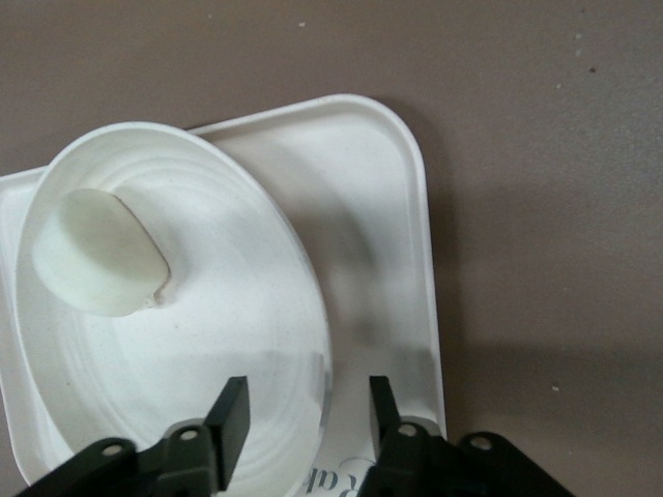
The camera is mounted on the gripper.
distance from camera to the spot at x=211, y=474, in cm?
9.4
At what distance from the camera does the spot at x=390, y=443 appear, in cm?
10.9
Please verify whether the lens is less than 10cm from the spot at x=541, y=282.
no
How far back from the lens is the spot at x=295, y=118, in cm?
16.5
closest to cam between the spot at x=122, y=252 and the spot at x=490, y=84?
spot at x=490, y=84
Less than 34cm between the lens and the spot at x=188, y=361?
yes
